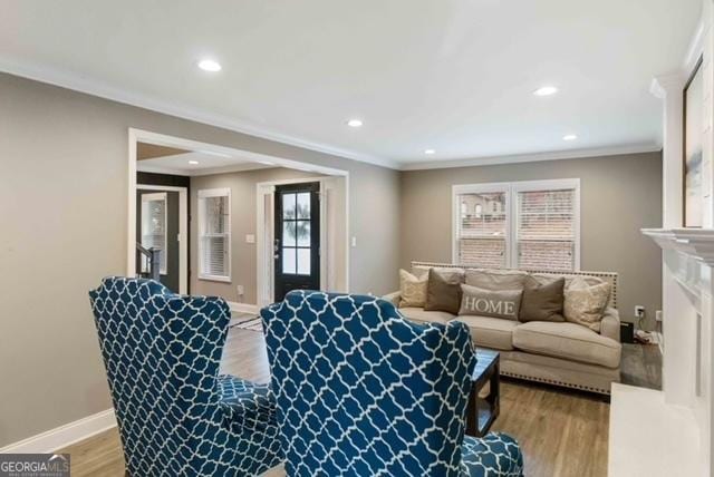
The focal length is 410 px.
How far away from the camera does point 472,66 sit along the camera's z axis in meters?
2.51

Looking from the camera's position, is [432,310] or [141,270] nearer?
[432,310]

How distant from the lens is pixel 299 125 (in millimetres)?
3979

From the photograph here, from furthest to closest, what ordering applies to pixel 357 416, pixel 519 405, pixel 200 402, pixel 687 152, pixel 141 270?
1. pixel 141 270
2. pixel 519 405
3. pixel 687 152
4. pixel 200 402
5. pixel 357 416

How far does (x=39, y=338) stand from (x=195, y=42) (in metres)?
2.06

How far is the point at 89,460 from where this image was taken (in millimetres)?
2473

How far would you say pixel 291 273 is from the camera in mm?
6344

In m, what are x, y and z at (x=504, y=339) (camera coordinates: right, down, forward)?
(1.34, 0.91, 3.68)

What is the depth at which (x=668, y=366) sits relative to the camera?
2.73 meters

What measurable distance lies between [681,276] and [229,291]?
19.8 feet

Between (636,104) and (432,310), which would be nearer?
(636,104)

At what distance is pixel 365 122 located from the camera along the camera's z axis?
3.87 m

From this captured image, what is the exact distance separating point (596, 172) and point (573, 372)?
9.62 feet

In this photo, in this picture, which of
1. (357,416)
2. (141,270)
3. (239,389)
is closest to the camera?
(357,416)

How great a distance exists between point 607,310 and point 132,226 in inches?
163

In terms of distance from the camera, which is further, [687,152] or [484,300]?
[484,300]

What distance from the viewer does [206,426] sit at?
63.9 inches

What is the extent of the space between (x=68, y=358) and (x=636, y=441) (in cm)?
359

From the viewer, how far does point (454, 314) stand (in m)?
4.36

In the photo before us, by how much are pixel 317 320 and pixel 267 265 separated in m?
5.52

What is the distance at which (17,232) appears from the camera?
246cm

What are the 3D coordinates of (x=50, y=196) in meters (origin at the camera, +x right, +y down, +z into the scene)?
(-1.95, -0.27, 2.59)

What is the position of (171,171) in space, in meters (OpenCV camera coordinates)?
(-3.14, -1.14, 6.86)
